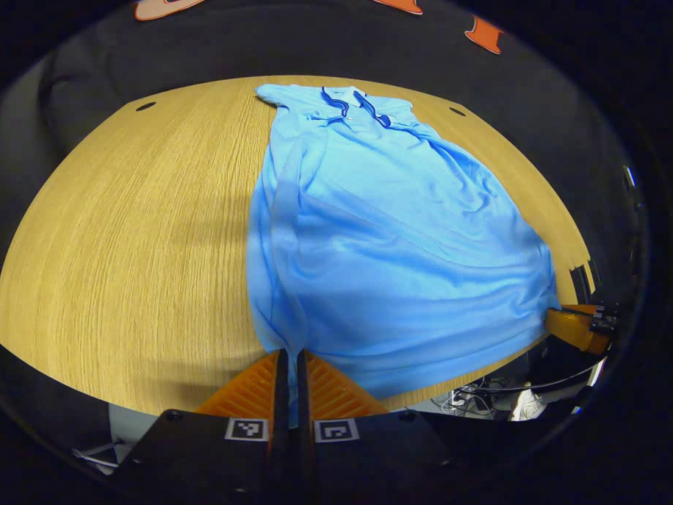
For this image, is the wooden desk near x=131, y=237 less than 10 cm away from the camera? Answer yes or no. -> no
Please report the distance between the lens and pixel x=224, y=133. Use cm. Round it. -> about 26 cm
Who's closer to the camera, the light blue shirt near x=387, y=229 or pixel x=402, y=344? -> pixel x=402, y=344
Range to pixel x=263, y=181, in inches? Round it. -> about 8 in
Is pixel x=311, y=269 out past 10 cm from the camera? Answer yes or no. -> yes
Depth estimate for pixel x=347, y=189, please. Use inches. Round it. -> about 9 in
